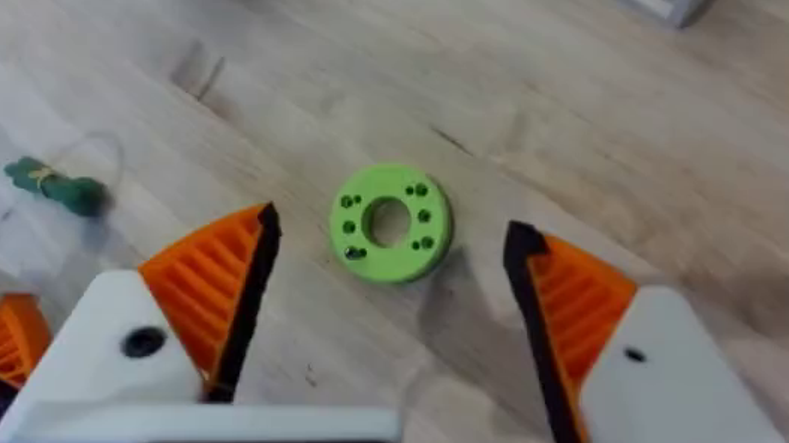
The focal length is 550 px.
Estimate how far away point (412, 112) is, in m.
0.423
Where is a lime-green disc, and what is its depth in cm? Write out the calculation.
Pixel: (395, 264)
Endpoints: (330, 223), (451, 223)
Apparent span = 451 - 330 = 121 px
Real span ≈ 9.0 cm
Distance from the camera = focal length × real span / apparent span = 550 × 9.0 / 121 = 40.9 cm
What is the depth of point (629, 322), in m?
0.165
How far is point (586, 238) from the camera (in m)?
0.372
